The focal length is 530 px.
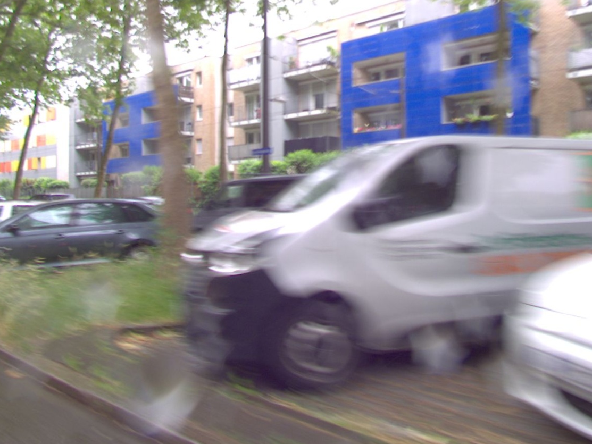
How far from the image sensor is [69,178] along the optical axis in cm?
6463

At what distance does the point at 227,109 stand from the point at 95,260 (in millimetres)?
10807

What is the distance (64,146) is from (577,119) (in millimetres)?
57158

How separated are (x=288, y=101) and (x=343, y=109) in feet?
18.1

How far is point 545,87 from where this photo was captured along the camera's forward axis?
82.4ft

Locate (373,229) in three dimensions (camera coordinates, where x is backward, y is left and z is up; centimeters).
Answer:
(-374, -55, -5)

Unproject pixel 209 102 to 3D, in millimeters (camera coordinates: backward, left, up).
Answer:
(-43468, 7036, 9546)

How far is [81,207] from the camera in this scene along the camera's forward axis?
48.7 metres

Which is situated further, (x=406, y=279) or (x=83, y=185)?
(x=83, y=185)

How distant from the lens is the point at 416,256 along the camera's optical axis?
399cm

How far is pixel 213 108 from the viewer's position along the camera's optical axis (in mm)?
43722

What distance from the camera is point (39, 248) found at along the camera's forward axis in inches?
352

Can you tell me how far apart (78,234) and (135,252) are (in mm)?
982

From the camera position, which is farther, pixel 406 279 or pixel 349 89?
pixel 349 89

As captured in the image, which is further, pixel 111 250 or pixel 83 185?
pixel 83 185

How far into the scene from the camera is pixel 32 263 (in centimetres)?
888

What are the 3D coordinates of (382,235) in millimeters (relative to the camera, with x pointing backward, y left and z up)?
(-3712, -606, -91)

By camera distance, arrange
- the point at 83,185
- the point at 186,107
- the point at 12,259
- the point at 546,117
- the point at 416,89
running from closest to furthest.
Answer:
1. the point at 12,259
2. the point at 546,117
3. the point at 416,89
4. the point at 186,107
5. the point at 83,185

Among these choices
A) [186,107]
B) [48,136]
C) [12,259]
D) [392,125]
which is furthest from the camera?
[48,136]

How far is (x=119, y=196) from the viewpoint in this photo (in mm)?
53838

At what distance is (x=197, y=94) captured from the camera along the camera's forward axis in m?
45.0

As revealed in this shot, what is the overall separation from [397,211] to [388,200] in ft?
0.59

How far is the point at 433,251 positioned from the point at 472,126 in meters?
23.9
